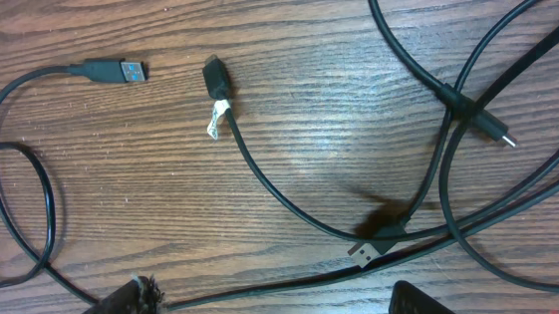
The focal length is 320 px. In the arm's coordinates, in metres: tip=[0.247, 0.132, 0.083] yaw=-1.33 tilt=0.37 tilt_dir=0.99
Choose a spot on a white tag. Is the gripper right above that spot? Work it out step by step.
White tag: pixel (222, 105)
Going straight down, the gripper lands at: (321, 214)
Error right in the image ≈ -0.052 m
Error up in the image ≈ 0.061 m
Image right, in the arm's axes = (cos(yaw), sin(yaw)) = (cos(-1.33), sin(-1.33)) = (0.238, -0.971)
Image up, in the arm's axes = (-sin(yaw), cos(yaw)) = (0.971, 0.238)
Move = error right · image right + error up · image up = -0.052 · (0.238, -0.971) + 0.061 · (0.971, 0.238) = (0.047, 0.065) m
Target = tip + move = (0.247, 0.132) + (0.047, 0.065) = (0.294, 0.197) m
Length of the move = √(0.047² + 0.065²) = 0.080 m
Lined up (within 0.02 m)? 0.080 ≥ 0.02, so no
